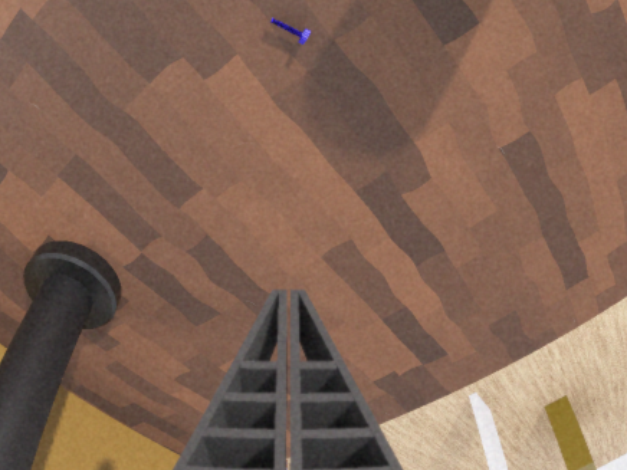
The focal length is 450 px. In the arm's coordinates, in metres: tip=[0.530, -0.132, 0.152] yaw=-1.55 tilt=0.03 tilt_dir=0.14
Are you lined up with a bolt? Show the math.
Bolt: pixel (294, 30)
Going straight down, the gripper lands at: (289, 67)
Offset right in the image ≈ 0.003 m
Offset up in the image ≈ 0.025 m
Image right, in the arm's axes = (cos(yaw), sin(yaw)) = (cos(-1.55), sin(-1.55)) = (0.021, -1.000)
Image up, in the arm's axes = (-sin(yaw), cos(yaw)) = (1.000, 0.021)
Move = offset right * image right + offset up * image up = 0.003 * (0.021, -1.000) + 0.025 * (1.000, 0.021) = (0.025, -0.002) m
New position = tip + move = (0.530, -0.132) + (0.025, -0.002) = (0.555, -0.134) m
Distance to move = sqrt(0.025^2 + (-0.002)^2) = 0.025 m
Lined up (within 0.02 m)? 0.025 >= 0.02, so no
